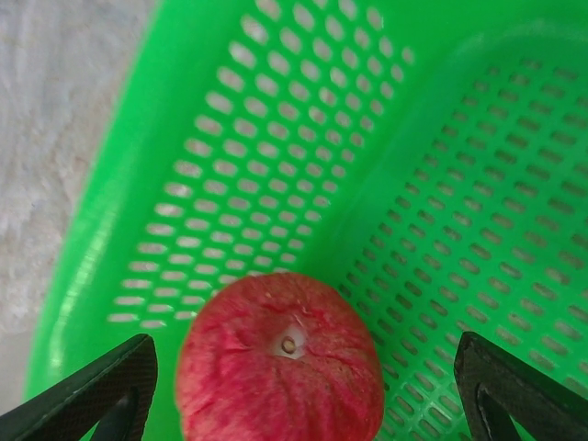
how far away is the spot at (425, 80) from the camera in this shot
Report lengths in inches. Format: JSON

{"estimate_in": 5.3}

Need the camera-distance difference: the spot at (439, 177) minus the red fruit near (280, 358). Report lengths in inches. Format: JSON

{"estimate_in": 1.3}

Could you estimate how far the spot at (197, 166) is from the camera, in inches? Format: JSON

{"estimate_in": 4.3}

Estimate the camera's range to the spot at (343, 424). Report lengths in inches. Format: JSON

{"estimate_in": 4.0}

Tell which is farther away: the spot at (190, 288) or the spot at (165, 16). Format: JSON

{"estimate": "spot at (190, 288)"}

At what distance from the camera does the spot at (45, 313) appear, in inches? Format: JSON

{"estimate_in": 4.5}

